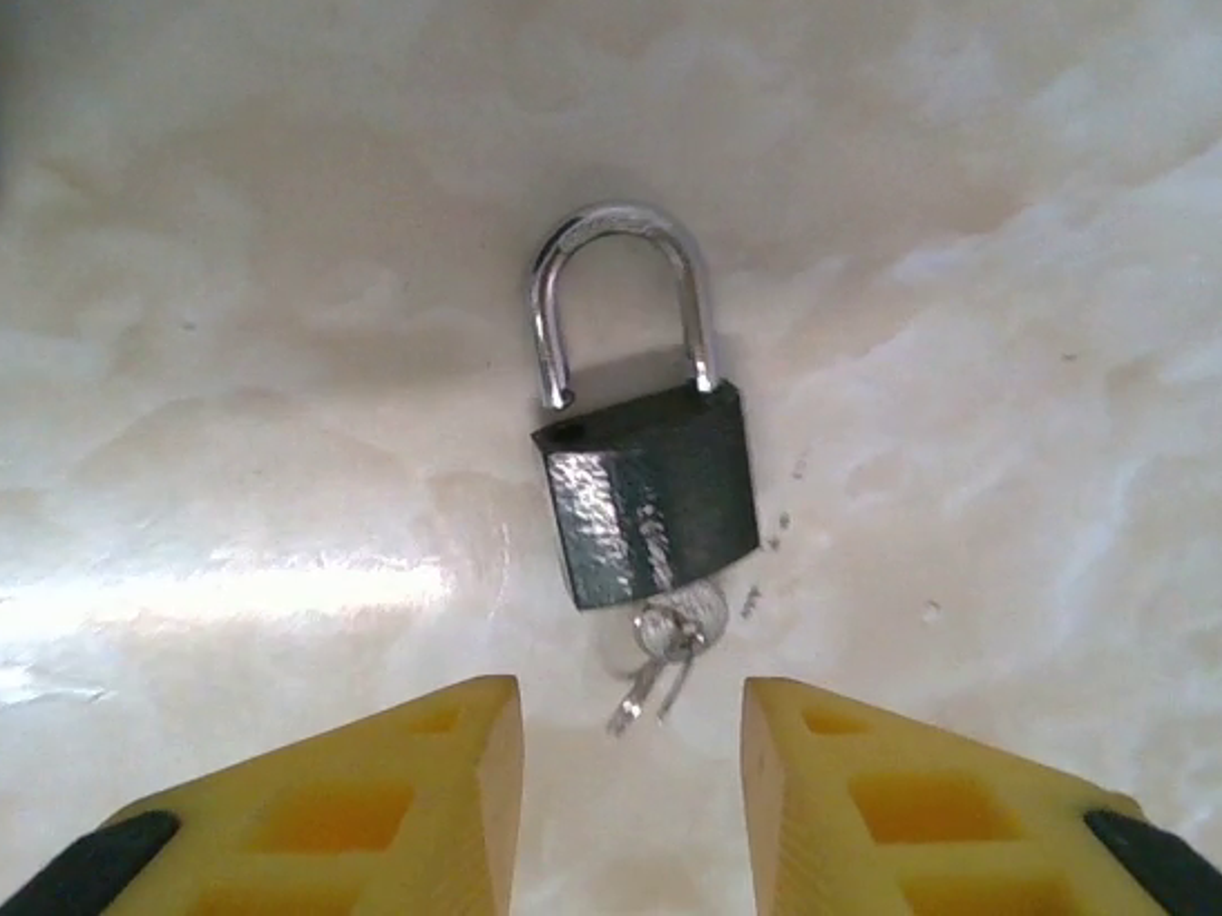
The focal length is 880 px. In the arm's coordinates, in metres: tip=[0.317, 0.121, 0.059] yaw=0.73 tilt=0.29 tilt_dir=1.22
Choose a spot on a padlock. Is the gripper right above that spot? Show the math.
Padlock: pixel (651, 497)
Going straight down, the gripper lands at: (559, 542)
Gap right in the picture: about 0.014 m
Gap up in the picture: about 0.006 m
Picture right, in the arm's axes = (cos(yaw), sin(yaw)) = (cos(0.73), sin(0.73)) = (0.745, 0.667)
Picture up, in the arm's axes = (-sin(yaw), cos(yaw)) = (-0.667, 0.745)
Move = gap right * picture right + gap up * picture up = 0.014 * (0.745, 0.667) + 0.006 * (-0.667, 0.745) = (0.006, 0.014) m
Goal = tip + move = (0.317, 0.121) + (0.006, 0.014) = (0.323, 0.135) m
Length of the move = sqrt(0.006^2 + 0.014^2) = 0.015 m
Lined up (within 0.02 m)? 0.015 < 0.02, so yes
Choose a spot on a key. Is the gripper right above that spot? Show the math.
Key: pixel (673, 644)
Going straight down, the gripper lands at: (559, 542)
Gap right in the picture: about 0.021 m
Gap up in the picture: about -0.029 m
Picture right, in the arm's axes = (cos(yaw), sin(yaw)) = (cos(0.73), sin(0.73)) = (0.745, 0.667)
Picture up, in the arm's axes = (-sin(yaw), cos(yaw)) = (-0.667, 0.745)
Move = gap right * picture right + gap up * picture up = 0.021 * (0.745, 0.667) + (-0.029) * (-0.667, 0.745) = (0.035, -0.008) m
Goal = tip + move = (0.317, 0.121) + (0.035, -0.008) = (0.352, 0.113) m
Length of the move = sqrt(0.035^2 + (-0.008)^2) = 0.036 m
Lined up (within 0.02 m)? 0.036 >= 0.02, so no
